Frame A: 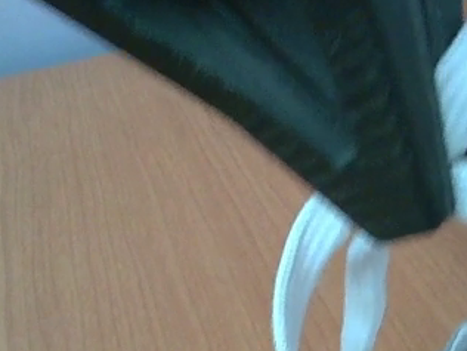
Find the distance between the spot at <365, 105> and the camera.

0.077 metres

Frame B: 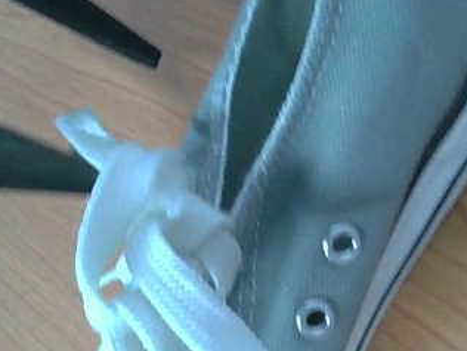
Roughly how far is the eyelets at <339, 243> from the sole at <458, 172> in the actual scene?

0.040 metres

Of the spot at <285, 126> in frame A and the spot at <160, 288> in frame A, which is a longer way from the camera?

the spot at <160, 288> in frame A

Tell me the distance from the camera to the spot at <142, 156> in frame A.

0.404 metres

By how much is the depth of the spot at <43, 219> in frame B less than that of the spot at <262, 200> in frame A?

0.078 metres

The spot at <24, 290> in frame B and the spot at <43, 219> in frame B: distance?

0.033 metres

